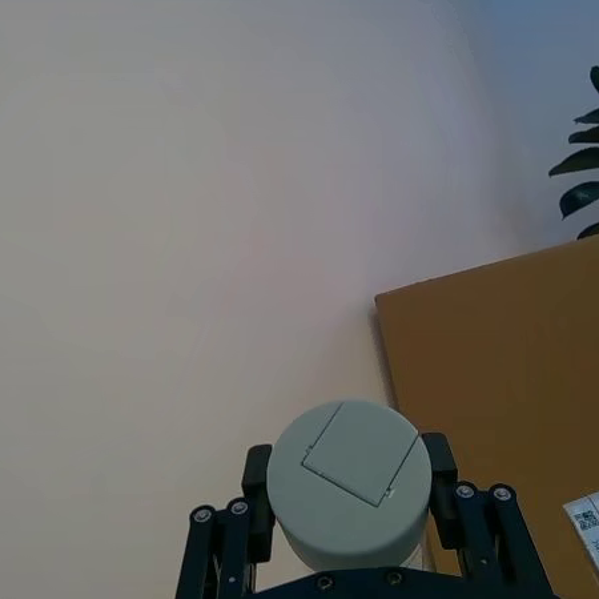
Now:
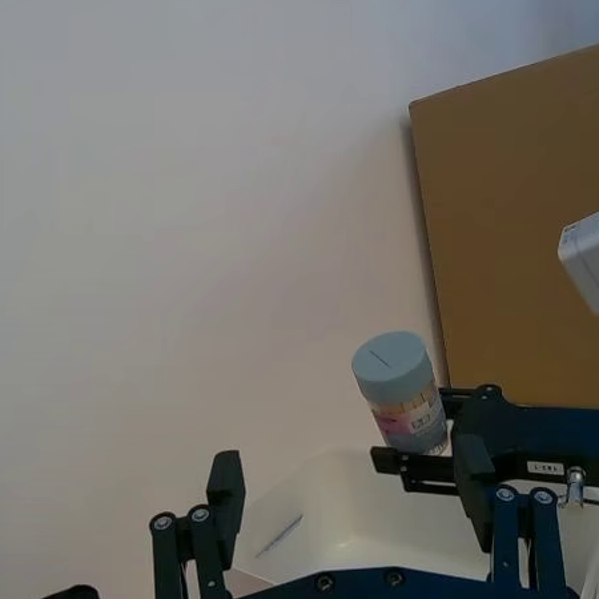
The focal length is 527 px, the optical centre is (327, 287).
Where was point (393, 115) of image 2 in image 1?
[361, 304]
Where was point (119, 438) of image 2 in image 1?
out of view
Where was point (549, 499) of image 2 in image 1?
on the gripper
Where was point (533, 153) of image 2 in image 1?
[492, 345]
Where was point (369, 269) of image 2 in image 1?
hidden
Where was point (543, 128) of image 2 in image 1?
[499, 322]
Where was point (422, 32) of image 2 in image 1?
[384, 228]
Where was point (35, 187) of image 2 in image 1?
[0, 436]
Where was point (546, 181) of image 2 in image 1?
[507, 371]
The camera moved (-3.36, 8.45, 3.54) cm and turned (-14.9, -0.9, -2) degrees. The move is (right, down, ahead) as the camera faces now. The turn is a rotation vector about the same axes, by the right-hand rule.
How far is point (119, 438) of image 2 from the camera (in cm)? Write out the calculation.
Match in image 1: out of view, so can't triangulate
Depth by eye ≈ 49.0 cm
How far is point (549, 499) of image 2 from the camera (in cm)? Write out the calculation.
Match in image 1: it moves with the camera, so can't triangulate
Depth by eye ≈ 15.7 cm
